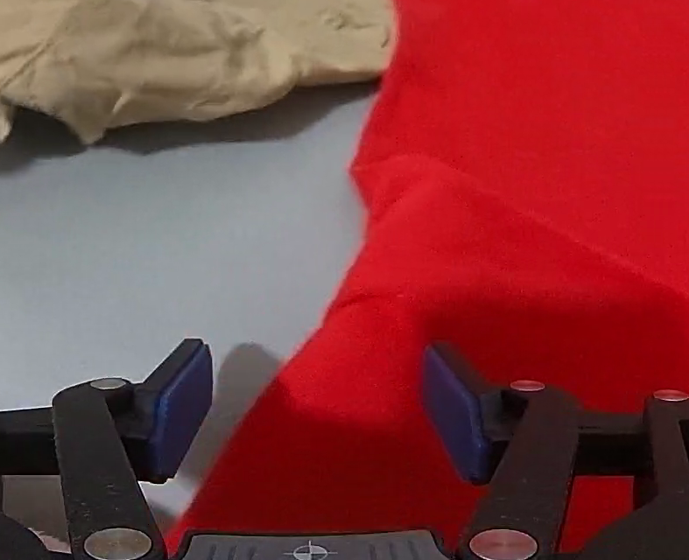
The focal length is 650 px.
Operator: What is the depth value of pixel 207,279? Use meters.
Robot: Pixel 207,279 sits about 0.208 m away.
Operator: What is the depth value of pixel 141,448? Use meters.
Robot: Pixel 141,448 sits about 0.097 m away.
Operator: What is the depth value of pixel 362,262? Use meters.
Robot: Pixel 362,262 sits about 0.197 m away.
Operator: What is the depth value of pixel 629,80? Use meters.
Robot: Pixel 629,80 sits about 0.353 m away.
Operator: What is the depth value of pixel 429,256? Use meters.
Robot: Pixel 429,256 sits about 0.201 m away.
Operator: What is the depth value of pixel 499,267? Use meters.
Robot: Pixel 499,267 sits about 0.213 m away.
